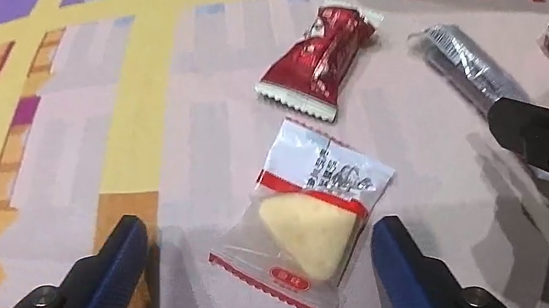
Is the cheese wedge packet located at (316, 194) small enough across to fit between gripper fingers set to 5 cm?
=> yes
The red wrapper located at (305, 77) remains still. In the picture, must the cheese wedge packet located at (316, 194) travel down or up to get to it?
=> up
